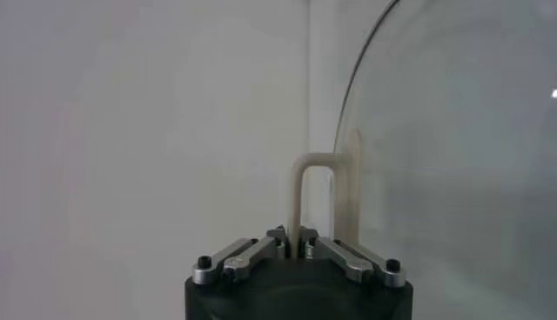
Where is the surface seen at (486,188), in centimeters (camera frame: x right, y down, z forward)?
(12.3, 1.6, 16.9)

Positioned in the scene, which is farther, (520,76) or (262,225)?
(262,225)

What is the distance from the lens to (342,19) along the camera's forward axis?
1.266 feet

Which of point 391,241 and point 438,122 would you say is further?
point 391,241

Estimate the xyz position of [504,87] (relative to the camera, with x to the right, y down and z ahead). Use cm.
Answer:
(12.3, -4.0, 15.5)

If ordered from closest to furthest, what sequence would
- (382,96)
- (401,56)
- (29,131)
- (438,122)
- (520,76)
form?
1. (520,76)
2. (438,122)
3. (401,56)
4. (382,96)
5. (29,131)

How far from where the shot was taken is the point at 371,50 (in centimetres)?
30.5

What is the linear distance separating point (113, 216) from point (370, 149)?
1.500ft

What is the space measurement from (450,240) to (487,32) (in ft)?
0.434

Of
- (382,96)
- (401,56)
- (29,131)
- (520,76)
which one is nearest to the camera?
(520,76)

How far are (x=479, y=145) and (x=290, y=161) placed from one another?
1.271 feet

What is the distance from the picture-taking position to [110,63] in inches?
20.04

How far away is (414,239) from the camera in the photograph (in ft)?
0.759

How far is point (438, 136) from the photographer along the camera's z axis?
0.204 m

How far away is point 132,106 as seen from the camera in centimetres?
51.3

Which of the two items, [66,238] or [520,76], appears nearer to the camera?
[520,76]

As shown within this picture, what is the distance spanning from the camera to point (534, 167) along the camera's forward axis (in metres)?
0.143

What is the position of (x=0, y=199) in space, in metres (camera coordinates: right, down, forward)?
(-0.480, 0.066, 0.488)

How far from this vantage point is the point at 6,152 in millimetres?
489

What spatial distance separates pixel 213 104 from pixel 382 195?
1.189 ft

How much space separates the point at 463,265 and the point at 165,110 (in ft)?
1.625

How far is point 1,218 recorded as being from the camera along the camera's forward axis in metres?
0.488

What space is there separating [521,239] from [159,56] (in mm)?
557
